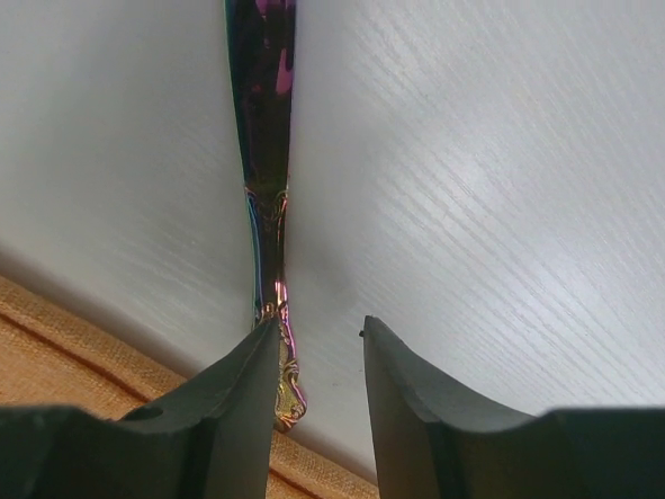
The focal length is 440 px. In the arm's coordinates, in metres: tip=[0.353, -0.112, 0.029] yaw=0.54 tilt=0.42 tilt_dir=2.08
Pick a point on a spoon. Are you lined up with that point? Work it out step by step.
Spoon: pixel (261, 25)
Spot straight below the gripper: (320, 307)
Offset right in the image ≈ -0.015 m
Offset up in the image ≈ 0.090 m
Image right, in the arm's axes = (cos(yaw), sin(yaw)) = (cos(0.54), sin(0.54)) = (0.858, 0.514)
Image up, in the arm's axes = (-sin(yaw), cos(yaw)) = (-0.514, 0.858)
Move = offset right * image right + offset up * image up = -0.015 * (0.858, 0.514) + 0.090 * (-0.514, 0.858) = (-0.059, 0.070) m
New position = tip + move = (0.353, -0.112) + (-0.059, 0.070) = (0.294, -0.042) m
Distance to move = sqrt((-0.059)^2 + 0.070^2) = 0.092 m
Lined up (within 0.02 m)? 0.092 >= 0.02, so no
